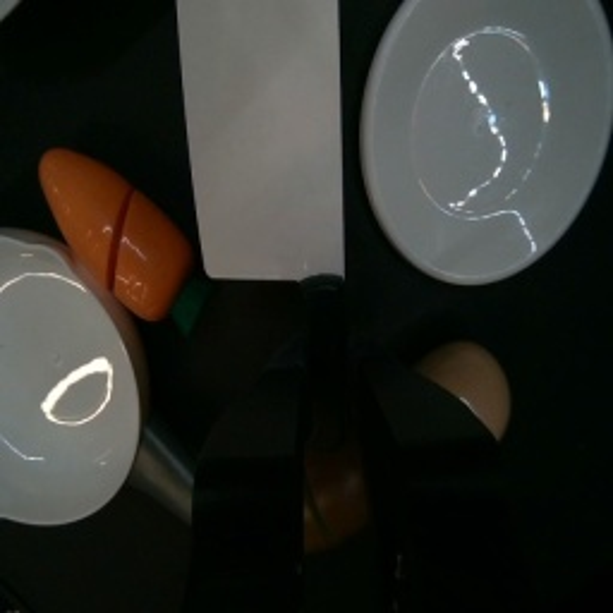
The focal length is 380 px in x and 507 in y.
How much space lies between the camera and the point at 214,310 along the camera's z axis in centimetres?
18.4

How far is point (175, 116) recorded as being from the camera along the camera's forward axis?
6.40 inches

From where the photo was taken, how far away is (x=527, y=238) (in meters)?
0.170

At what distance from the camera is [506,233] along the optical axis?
17.1 centimetres

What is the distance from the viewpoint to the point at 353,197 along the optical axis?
0.581 ft

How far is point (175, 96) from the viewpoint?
0.528 ft
